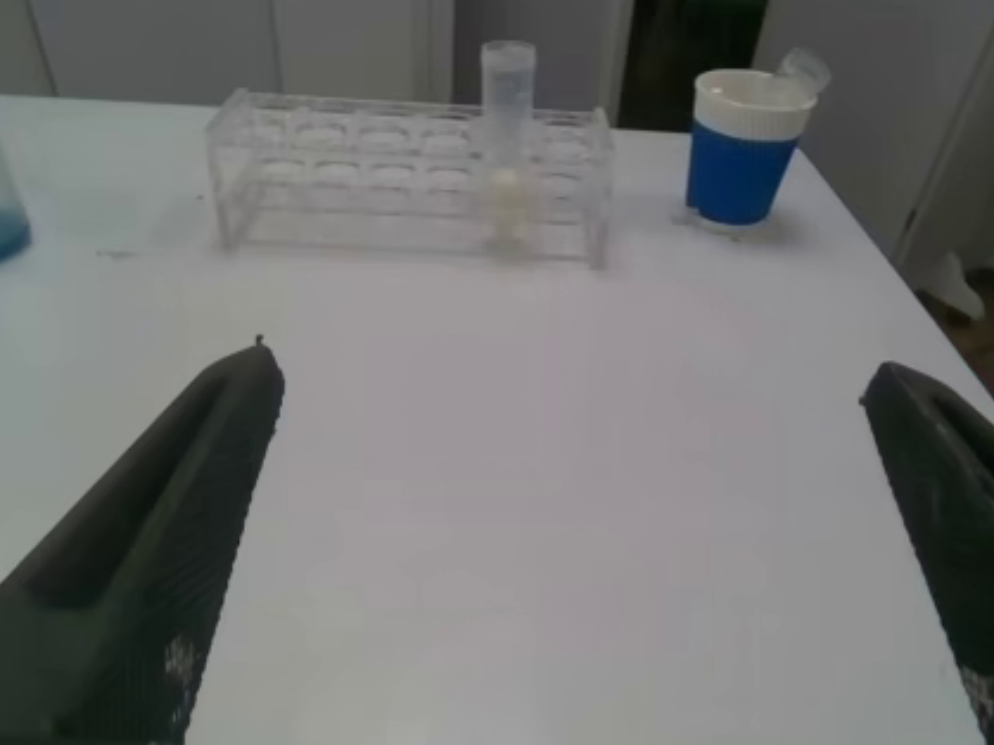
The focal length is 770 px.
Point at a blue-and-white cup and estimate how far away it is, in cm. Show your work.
Position in the image: (755, 105)
Opposite edges: (744, 225), (758, 72)
Size in the image = sqrt((758 - 744)^2 + (225 - 72)^2) = 154 px
True size: about 10.1 cm
Distance from the camera = focal length * true size / size in the image = 770 * 10.1 / 154 = 50.5 cm
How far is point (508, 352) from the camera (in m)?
0.413
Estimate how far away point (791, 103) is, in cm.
49.6
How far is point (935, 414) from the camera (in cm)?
10.5
